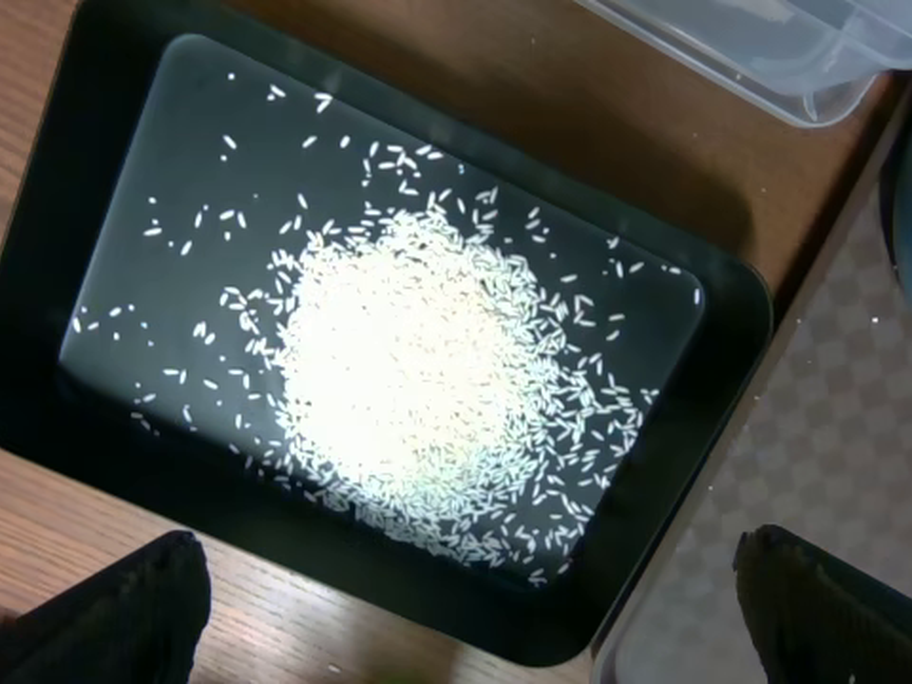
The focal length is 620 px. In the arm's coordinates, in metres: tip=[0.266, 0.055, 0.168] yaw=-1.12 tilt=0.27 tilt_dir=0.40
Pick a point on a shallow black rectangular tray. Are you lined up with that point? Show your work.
Shallow black rectangular tray: at (31, 409)
Going straight down, the gripper lands at: (460, 348)
Error right in the picture ≈ -0.181 m
Error up in the picture ≈ -0.026 m
Picture right, in the arm's axes = (cos(yaw), sin(yaw)) = (cos(-1.12), sin(-1.12)) = (0.436, -0.900)
Picture up, in the arm's axes = (-sin(yaw), cos(yaw)) = (0.900, 0.436)
Move = error right × picture right + error up × picture up = -0.181 × (0.436, -0.900) + (-0.026) × (0.900, 0.436) = (-0.102, 0.152) m
Target = tip + move = (0.266, 0.055) + (-0.102, 0.152) = (0.164, 0.207) m
Distance to move = √((-0.102)² + 0.152²) = 0.183 m
Lined up (within 0.02 m)? 0.183 ≥ 0.02, so no
